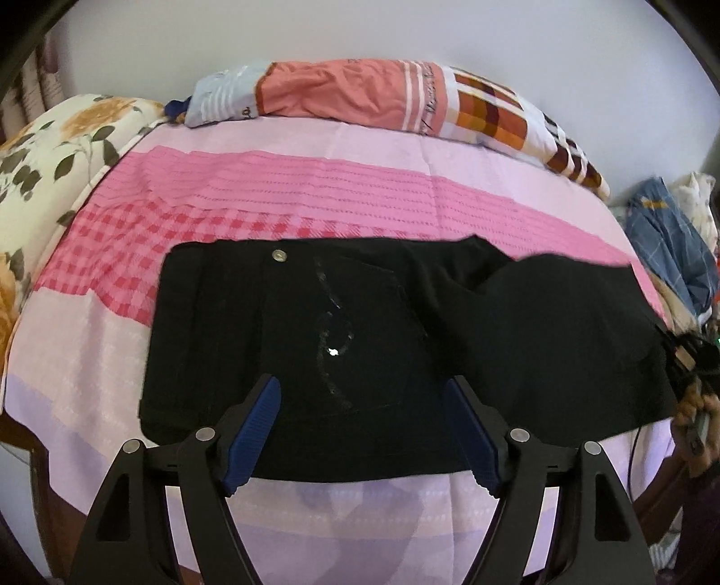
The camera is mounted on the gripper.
What distance separates the pink bed sheet @ column 252, row 189 from the camera? Use a full sentence.
The pink bed sheet @ column 252, row 189 appears at a camera distance of 30.1 cm.

Which one is closer up, the spot at column 326, row 484 or the spot at column 428, row 294? Use a full sentence.
The nearer to the camera, of the spot at column 326, row 484 and the spot at column 428, row 294, is the spot at column 326, row 484.

Is the camera closer to the black pants @ column 360, row 324 than to the spot at column 250, row 155?
Yes

Is the spot at column 287, row 101 nearer to the point the photo was taken from than the spot at column 455, row 242?
No

Find the distance between the spot at column 168, row 454 and the camera. Use a full sentence.
The distance from the camera to the spot at column 168, row 454 is 6.3 cm.

